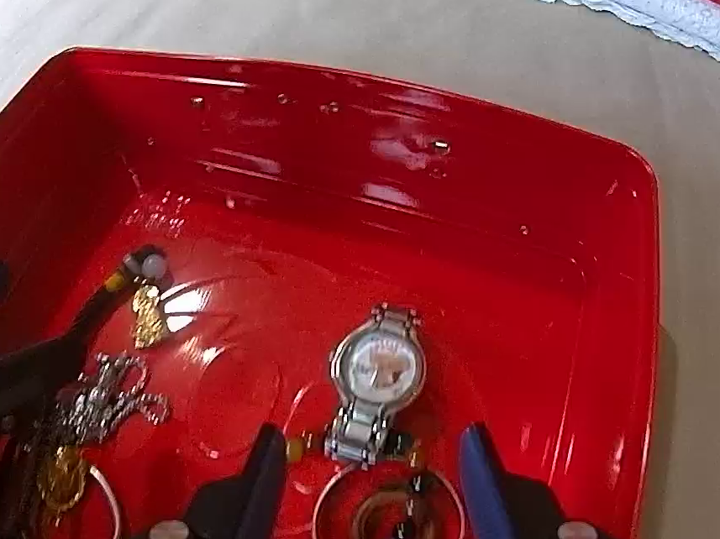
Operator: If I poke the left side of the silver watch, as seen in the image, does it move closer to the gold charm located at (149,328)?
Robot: No.
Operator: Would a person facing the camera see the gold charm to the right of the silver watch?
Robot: Yes.
